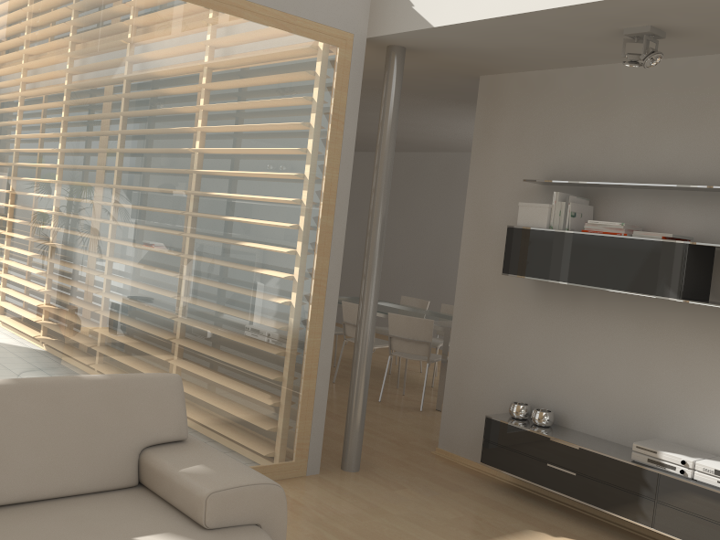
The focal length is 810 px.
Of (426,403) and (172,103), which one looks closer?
(172,103)

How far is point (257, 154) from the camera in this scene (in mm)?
4517

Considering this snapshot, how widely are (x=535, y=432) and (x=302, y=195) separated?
6.45ft

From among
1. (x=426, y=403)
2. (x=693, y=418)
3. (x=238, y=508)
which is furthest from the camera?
(x=426, y=403)

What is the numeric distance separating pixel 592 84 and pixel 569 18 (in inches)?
40.7

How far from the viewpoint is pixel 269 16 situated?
14.7ft

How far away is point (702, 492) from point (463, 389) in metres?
1.92

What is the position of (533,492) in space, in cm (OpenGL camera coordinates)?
(109, -141, -512)

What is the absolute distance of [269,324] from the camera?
185 inches

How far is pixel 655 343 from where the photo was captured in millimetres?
4560

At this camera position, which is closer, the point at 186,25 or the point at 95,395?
the point at 95,395

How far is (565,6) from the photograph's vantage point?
150 inches

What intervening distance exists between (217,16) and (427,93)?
271 centimetres

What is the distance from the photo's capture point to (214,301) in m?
4.45

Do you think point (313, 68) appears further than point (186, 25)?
Yes

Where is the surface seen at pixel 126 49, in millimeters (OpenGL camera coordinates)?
(-1144, 1079, -3973)

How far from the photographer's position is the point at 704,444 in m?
4.32

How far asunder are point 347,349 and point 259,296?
5642 mm

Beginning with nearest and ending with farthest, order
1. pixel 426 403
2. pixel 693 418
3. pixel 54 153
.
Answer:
1. pixel 54 153
2. pixel 693 418
3. pixel 426 403

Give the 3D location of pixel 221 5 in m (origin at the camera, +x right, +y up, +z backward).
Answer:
(-0.73, 1.40, -4.27)

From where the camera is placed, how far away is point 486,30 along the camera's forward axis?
4.42 meters

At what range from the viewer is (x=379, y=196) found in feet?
16.6

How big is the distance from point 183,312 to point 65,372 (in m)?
0.67
